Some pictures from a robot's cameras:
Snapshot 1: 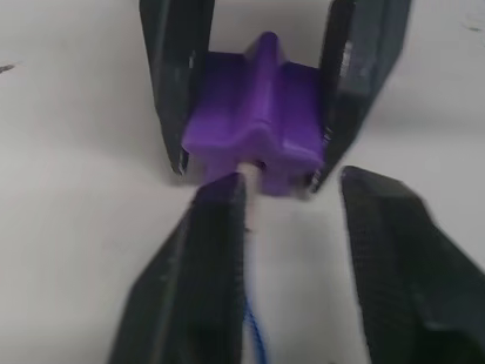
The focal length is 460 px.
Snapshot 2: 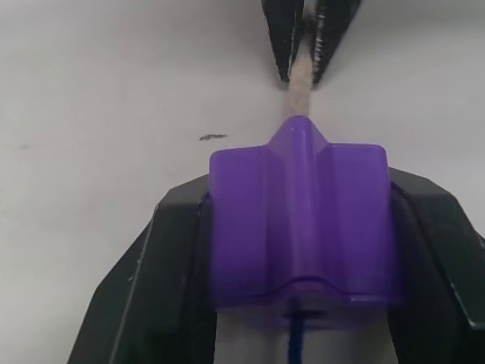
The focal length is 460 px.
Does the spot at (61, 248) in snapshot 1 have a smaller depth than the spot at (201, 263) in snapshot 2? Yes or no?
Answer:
no
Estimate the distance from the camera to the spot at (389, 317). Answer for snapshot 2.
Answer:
7.9 centimeters
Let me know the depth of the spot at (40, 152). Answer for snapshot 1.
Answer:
11.7 centimeters
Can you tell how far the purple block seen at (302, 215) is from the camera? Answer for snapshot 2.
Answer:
7.0 centimeters
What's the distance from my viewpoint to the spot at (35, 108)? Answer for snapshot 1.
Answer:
12.2 centimeters
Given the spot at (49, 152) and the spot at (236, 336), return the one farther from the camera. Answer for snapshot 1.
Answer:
the spot at (49, 152)
